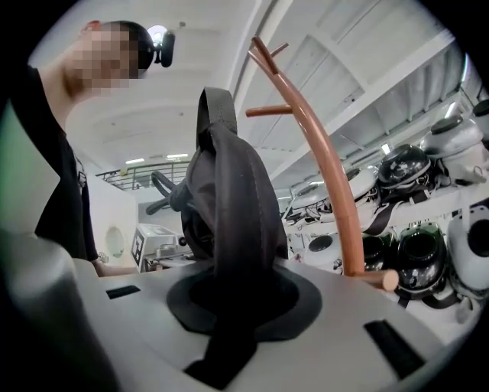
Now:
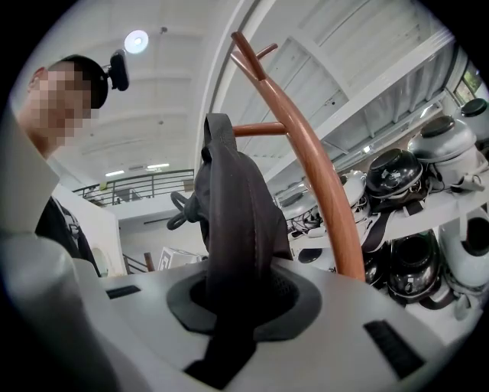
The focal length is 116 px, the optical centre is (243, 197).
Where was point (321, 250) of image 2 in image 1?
[331, 239]
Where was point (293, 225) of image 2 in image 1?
[307, 212]
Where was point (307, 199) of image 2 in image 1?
[322, 190]
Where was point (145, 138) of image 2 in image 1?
[165, 129]
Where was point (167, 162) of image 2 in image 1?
[186, 153]
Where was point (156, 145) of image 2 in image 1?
[175, 136]
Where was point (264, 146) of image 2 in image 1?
[283, 140]
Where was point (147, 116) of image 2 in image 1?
[168, 108]
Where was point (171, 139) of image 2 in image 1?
[191, 131]
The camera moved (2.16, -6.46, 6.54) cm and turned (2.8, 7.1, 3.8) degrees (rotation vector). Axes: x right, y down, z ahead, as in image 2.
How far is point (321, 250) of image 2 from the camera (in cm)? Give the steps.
Match in image 1: (331, 239)
Lens distortion: too large to triangulate
Estimated depth: about 68.1 cm
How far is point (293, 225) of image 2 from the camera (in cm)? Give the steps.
Match in image 1: (307, 212)
Lens distortion: too large to triangulate
Estimated depth: about 66.5 cm
